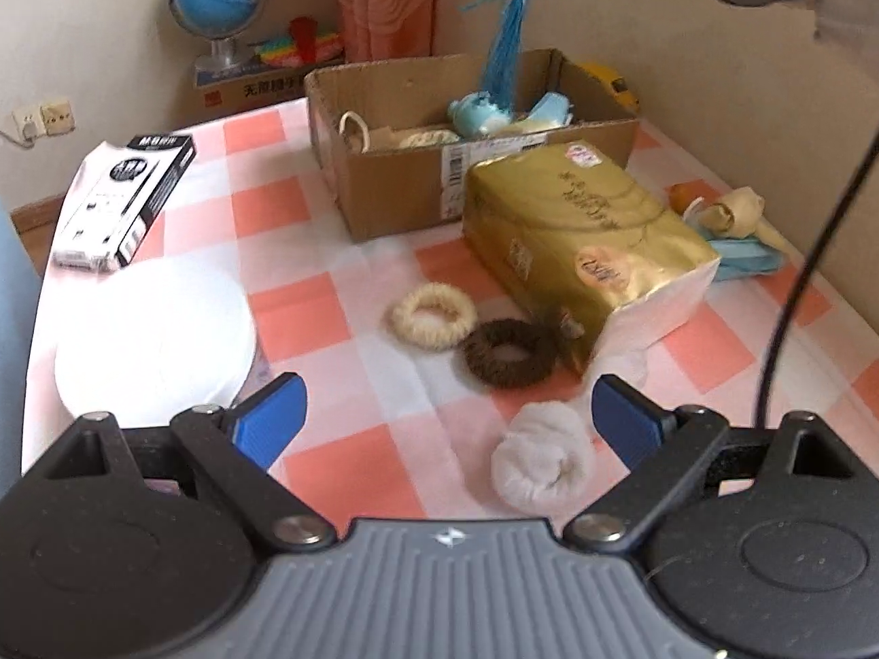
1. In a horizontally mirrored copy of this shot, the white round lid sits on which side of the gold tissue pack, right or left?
right
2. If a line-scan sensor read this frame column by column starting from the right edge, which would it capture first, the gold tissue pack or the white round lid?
the gold tissue pack
